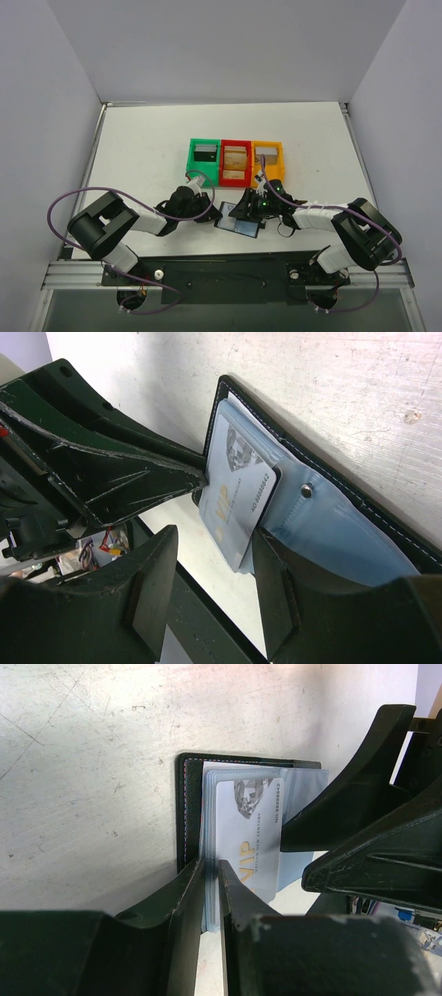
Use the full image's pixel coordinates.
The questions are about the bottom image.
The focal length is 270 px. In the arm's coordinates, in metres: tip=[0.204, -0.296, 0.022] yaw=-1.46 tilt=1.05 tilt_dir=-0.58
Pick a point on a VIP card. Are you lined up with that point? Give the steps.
VIP card: at (249, 837)
Spot straight below the gripper: (209, 864)
Gap right in the image ≈ 0.028 m
Gap up in the image ≈ 0.013 m
Image right, in the arm's axes = (cos(yaw), sin(yaw)) = (cos(-1.46), sin(-1.46)) = (0.111, -0.994)
Image up, in the arm's axes = (-sin(yaw), cos(yaw)) = (0.994, 0.111)
Move = gap right · image right + gap up · image up = 0.028 · (0.111, -0.994) + 0.013 · (0.994, 0.111) = (0.016, -0.026) m
Target = tip + move = (0.204, -0.296) + (0.016, -0.026) = (0.220, -0.322) m
Distance to move = √(0.016² + (-0.026)²) = 0.031 m
Lined up (within 0.02 m)? 0.031 ≥ 0.02, so no
